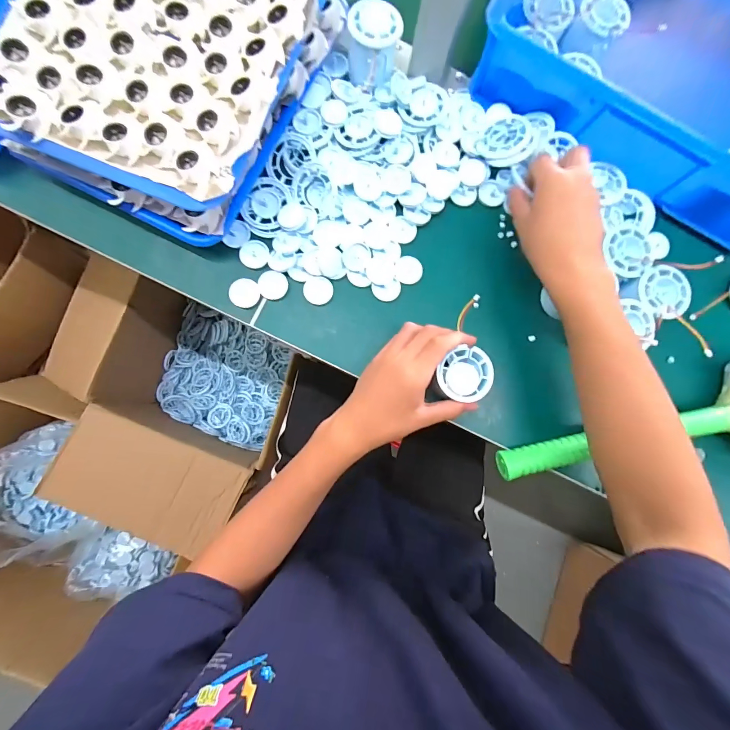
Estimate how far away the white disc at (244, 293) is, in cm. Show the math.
Edges: (227, 293), (260, 293)
Actual size ≈ 3.6 cm
Size in pixels = 260 − 227 = 33 px
Focal length ≈ 350 px
Depth = focal length × actual size ÷ size in pixels = 350 × 3.6 ÷ 33 = 38.2 cm
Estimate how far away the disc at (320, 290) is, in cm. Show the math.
Edges: (302, 290), (333, 290)
Actual size ≈ 3.4 cm
Size in pixels = 333 − 302 = 31 px
Depth = focal length × actual size ÷ size in pixels = 350 × 3.4 ÷ 31 = 38.4 cm
